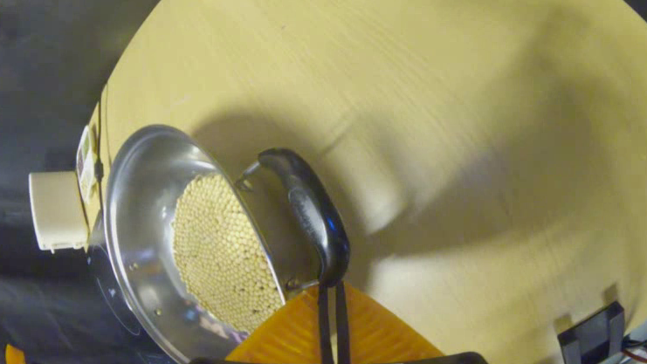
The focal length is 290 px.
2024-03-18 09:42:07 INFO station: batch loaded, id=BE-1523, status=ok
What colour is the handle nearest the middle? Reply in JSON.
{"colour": "black"}

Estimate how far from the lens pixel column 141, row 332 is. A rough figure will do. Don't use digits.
Thirty-six centimetres

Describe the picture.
A shiny metal pot holding small, round, pale beads or beans sits on a light wooden table, with an orange gripper part at the bottom edge.

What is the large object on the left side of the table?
A metal pot

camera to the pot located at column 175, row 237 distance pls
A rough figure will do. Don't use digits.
Twenty-nine centimetres

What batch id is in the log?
BE-1523

